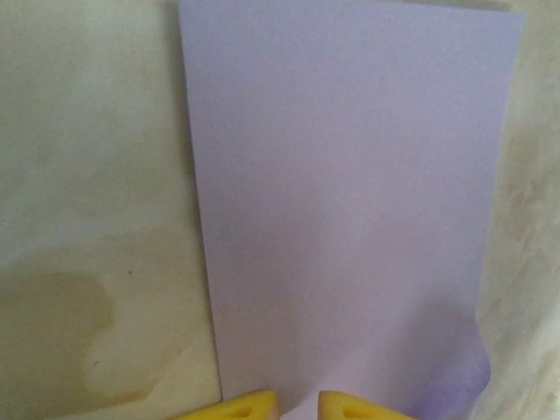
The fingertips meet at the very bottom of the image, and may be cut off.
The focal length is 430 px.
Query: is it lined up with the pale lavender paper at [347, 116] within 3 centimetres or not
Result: Nope
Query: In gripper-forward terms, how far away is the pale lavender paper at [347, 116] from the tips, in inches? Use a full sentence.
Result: The approach depth from the fingertips to the pale lavender paper at [347, 116] is about 0.8 inches.
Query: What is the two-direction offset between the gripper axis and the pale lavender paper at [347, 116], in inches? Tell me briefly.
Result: It's 0.4 inches right and 2.3 inches up.
